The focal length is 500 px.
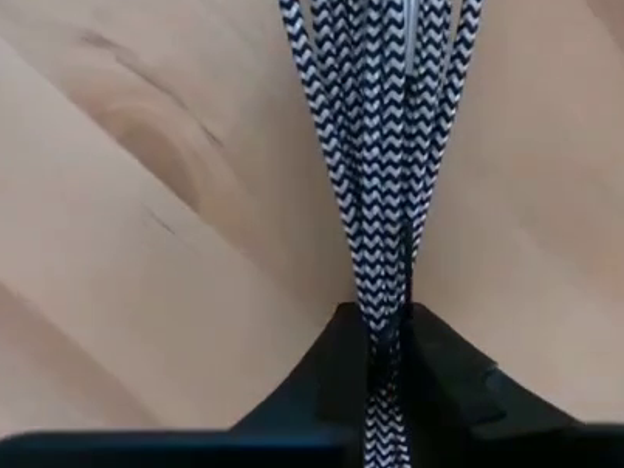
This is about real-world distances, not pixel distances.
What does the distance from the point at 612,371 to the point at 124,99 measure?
0.442 ft

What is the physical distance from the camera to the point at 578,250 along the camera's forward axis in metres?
0.118

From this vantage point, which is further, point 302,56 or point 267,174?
point 267,174

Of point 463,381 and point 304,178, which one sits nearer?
point 463,381

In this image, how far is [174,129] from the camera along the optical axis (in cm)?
11.5

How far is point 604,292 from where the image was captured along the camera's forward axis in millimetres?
119

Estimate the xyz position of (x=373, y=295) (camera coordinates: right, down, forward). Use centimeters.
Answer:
(1.3, 1.2, 10.1)

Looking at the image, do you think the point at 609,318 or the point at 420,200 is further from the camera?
the point at 609,318

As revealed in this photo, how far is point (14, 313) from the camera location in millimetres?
124

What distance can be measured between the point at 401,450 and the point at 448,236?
0.160 feet

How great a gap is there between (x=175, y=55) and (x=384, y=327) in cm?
7.4

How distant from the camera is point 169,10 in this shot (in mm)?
110

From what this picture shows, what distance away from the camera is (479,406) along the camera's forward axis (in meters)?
0.062

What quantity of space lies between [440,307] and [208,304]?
56 millimetres

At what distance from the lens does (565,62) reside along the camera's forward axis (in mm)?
110

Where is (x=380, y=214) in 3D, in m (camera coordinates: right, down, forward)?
(0.013, -0.004, 0.098)

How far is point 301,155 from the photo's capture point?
115 mm
